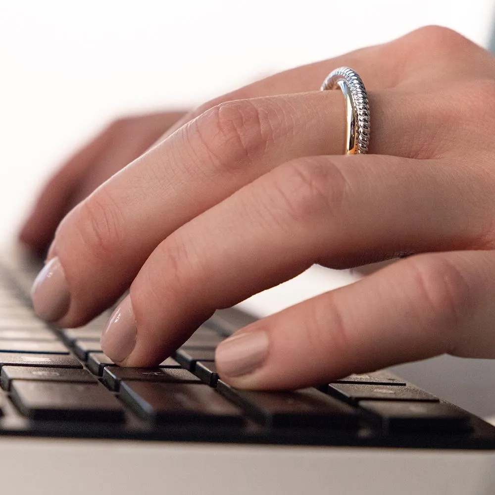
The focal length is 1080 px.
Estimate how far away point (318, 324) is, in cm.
17.6
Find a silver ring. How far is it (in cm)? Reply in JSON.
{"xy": [352, 108], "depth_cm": 21.3}
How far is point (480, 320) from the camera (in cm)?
18.4
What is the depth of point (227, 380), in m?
0.173
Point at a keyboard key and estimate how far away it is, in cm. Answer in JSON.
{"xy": [292, 408], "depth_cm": 15.8}
